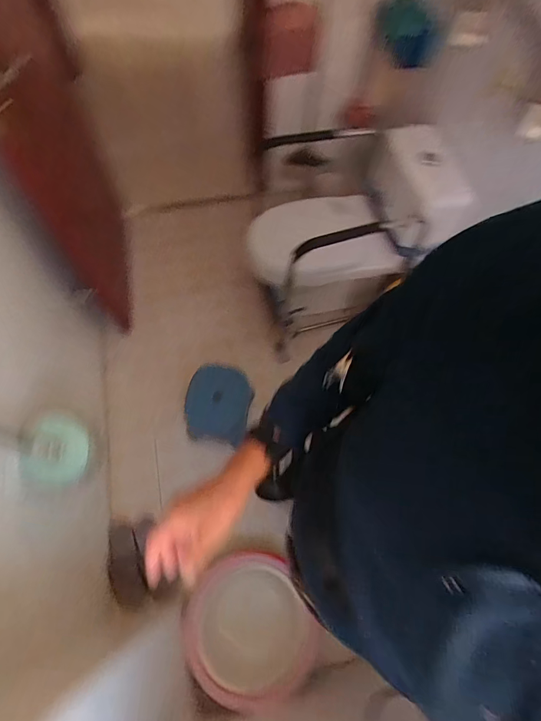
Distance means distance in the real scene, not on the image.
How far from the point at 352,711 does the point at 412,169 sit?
1.65 meters

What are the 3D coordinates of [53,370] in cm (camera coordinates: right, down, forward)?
(-83.1, 4.0, 145.8)

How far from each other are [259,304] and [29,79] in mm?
1121

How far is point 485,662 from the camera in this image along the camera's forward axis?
199 millimetres

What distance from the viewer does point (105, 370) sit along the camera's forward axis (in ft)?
5.07

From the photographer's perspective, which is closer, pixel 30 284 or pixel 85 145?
pixel 30 284

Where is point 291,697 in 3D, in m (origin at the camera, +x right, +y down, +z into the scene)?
(0.057, 0.923, 1.041)

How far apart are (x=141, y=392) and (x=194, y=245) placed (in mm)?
787

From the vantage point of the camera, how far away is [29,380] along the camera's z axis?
4.647 ft

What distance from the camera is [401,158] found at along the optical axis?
1.25 m

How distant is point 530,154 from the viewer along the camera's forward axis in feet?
2.64

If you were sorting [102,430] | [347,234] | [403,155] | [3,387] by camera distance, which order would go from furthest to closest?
[102,430], [3,387], [403,155], [347,234]

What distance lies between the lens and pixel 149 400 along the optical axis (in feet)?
5.31

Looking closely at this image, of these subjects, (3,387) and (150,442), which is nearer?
(3,387)

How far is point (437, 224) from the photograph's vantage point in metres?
1.17

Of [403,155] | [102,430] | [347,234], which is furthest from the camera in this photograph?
[102,430]

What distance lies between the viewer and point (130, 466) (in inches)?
61.65

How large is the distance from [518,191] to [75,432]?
118.5cm

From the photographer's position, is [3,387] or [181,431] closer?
[3,387]

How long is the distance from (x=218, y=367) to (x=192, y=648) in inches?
33.45

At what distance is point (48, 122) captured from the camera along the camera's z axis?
1366 millimetres

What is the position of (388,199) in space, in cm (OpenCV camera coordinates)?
(43.4, -59.2, 139.5)

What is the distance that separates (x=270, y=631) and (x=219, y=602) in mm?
169
